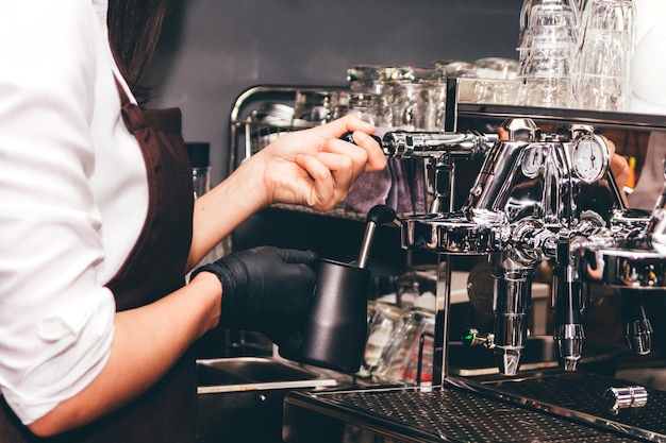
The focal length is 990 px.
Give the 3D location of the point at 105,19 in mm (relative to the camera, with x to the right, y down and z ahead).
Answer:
(-252, -225, 1103)

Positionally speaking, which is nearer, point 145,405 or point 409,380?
point 145,405

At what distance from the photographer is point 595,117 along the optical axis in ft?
4.02

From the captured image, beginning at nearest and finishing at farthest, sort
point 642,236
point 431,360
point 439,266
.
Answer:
point 642,236 → point 439,266 → point 431,360

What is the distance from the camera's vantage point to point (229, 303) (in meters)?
1.18

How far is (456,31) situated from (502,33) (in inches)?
5.4

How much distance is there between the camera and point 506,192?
1.16 m

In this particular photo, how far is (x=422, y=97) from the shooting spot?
173 cm

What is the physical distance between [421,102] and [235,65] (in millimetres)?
755

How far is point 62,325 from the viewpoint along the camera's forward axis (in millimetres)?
894

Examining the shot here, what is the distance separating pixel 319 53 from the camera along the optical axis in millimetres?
2412

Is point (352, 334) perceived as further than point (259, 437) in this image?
No

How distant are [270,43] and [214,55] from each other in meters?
0.14

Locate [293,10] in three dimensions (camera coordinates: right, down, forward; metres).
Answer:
(-0.10, -0.51, 2.38)

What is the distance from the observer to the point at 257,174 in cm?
142

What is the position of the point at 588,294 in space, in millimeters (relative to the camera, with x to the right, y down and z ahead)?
(293, 84, 1137)

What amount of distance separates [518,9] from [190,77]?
0.89 meters

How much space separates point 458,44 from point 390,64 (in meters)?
0.20

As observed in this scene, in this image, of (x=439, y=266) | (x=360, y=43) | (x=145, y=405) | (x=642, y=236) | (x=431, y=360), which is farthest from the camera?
(x=360, y=43)

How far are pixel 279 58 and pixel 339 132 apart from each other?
1.07 metres

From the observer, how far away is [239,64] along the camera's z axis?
7.75ft

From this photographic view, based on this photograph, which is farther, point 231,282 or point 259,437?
point 259,437

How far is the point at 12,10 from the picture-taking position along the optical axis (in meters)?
0.90
